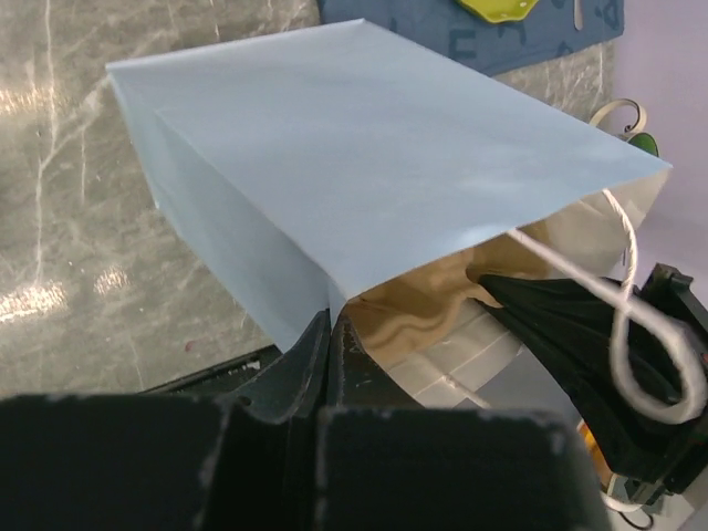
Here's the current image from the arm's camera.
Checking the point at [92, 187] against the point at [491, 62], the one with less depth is the point at [92, 187].
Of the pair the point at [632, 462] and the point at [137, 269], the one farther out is the point at [137, 269].
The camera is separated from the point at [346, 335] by 116 mm.
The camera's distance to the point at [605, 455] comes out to 204 mm.
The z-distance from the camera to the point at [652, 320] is 201 mm.
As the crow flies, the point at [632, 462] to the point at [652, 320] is 65 mm.
